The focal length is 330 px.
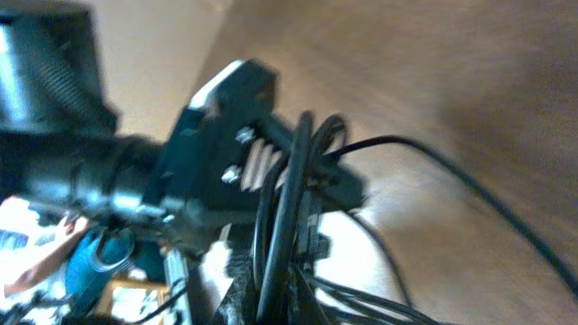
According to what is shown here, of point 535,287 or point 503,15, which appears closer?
point 535,287

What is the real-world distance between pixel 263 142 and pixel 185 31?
2.077 feet

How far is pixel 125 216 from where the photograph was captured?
6.70 inches

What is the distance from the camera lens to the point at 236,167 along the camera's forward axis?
15.2cm

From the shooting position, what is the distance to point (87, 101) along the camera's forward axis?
0.572 ft

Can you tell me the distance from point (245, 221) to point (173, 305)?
363 mm

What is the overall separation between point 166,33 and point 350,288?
0.648 m

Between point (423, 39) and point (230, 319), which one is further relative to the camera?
point (423, 39)

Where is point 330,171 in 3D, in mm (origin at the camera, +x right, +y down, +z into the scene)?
(20, 4, 159)

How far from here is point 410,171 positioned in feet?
0.812

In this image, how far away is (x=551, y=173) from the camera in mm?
179

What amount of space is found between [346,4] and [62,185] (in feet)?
1.101

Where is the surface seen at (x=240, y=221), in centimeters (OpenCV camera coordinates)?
(-2.3, 2.7, 15.2)

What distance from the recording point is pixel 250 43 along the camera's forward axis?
0.566 meters

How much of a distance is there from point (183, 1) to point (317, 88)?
0.464 metres

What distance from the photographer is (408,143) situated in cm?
25.5

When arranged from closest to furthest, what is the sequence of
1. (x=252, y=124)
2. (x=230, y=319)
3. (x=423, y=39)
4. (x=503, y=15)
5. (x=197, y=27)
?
(x=230, y=319) < (x=252, y=124) < (x=503, y=15) < (x=423, y=39) < (x=197, y=27)

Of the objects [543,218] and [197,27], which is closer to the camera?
[543,218]

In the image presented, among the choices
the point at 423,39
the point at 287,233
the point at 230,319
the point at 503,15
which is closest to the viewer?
the point at 230,319

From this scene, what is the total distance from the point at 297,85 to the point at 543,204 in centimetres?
28.5

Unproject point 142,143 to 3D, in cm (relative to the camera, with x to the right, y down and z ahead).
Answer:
(-8.5, -1.1, 18.6)

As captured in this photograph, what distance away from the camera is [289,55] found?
0.443 metres

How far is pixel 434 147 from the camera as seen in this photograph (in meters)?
0.238
